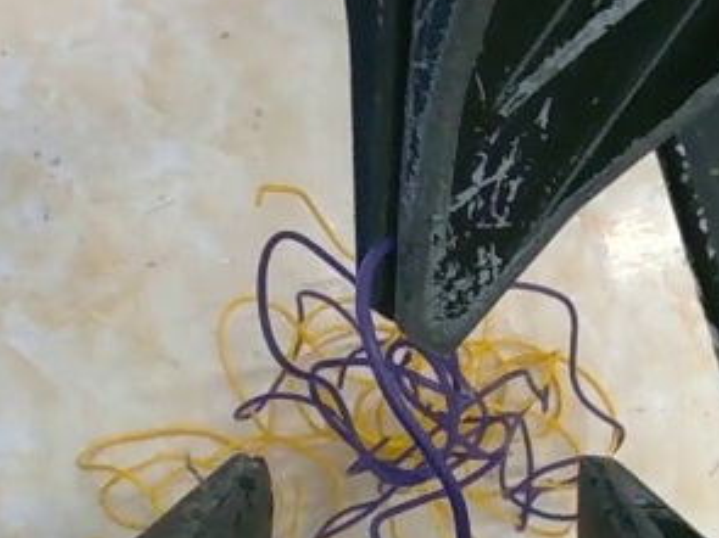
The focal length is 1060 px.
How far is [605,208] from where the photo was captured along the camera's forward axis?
14.94 inches

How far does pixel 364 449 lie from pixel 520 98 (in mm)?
232

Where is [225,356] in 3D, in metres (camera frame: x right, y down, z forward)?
(-0.046, 0.031, 0.370)

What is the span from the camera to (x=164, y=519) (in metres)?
0.116

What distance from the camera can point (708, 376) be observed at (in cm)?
35.9

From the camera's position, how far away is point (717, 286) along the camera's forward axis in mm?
367

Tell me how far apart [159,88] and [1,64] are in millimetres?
61

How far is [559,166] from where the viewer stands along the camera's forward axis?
0.474 ft

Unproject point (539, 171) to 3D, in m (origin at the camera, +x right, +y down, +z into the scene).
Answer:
(0.025, -0.013, 0.143)

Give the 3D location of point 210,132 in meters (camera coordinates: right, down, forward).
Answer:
(-0.054, -0.049, 0.396)

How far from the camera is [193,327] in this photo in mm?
374

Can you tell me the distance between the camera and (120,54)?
1.339 ft

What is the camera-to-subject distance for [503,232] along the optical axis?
5.66 inches

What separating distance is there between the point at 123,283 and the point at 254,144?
7.0 centimetres

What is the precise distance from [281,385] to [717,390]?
151 mm

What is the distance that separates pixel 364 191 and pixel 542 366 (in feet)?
0.761

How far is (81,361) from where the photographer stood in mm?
372
